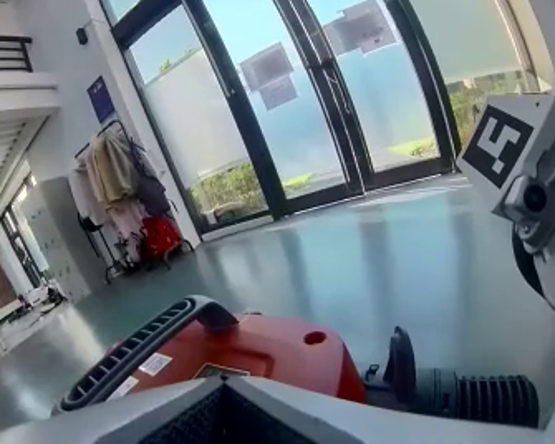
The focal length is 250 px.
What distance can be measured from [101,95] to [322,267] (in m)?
2.773

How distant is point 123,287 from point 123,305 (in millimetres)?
589

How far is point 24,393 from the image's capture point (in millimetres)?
690

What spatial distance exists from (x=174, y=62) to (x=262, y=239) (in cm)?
203.0

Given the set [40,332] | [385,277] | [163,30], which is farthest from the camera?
[163,30]

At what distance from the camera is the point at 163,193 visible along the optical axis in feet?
7.044

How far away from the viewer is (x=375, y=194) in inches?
84.85

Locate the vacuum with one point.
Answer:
[239,352]

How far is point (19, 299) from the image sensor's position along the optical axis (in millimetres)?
4138

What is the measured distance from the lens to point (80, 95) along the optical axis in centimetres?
221.4

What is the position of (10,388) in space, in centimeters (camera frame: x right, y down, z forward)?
(-149.8, 93.6, 73.2)

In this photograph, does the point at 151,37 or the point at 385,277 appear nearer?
the point at 385,277

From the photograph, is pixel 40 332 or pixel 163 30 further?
pixel 163 30

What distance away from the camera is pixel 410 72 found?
1.896 metres

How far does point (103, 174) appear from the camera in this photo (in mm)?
1894

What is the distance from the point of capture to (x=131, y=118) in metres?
2.199

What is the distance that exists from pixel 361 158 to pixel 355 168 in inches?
4.03

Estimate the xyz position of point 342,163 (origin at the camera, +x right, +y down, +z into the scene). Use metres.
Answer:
(0.566, -0.514, 2.219)
